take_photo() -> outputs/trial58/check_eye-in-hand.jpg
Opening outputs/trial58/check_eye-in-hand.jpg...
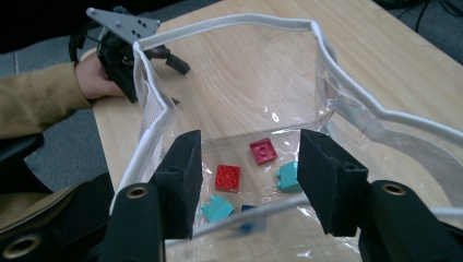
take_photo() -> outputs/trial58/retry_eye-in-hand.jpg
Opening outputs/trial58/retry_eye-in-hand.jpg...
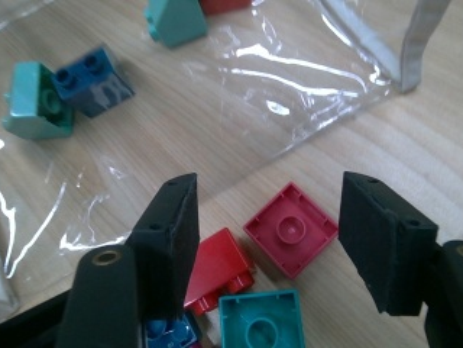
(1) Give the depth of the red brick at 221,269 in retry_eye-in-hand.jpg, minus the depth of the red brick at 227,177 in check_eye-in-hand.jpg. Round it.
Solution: -19 centimetres
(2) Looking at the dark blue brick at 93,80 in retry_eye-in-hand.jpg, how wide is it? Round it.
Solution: 3 centimetres
